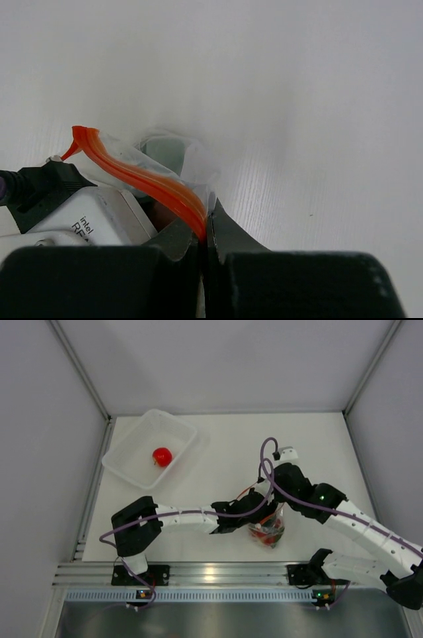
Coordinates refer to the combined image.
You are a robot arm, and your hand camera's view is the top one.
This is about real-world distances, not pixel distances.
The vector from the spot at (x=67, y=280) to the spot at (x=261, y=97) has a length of 0.329 m.
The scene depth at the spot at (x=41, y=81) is 0.320 m.
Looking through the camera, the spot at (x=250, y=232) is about 0.332 m away.
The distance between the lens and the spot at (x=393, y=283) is 0.342 m.
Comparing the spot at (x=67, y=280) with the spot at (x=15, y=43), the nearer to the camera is the spot at (x=67, y=280).
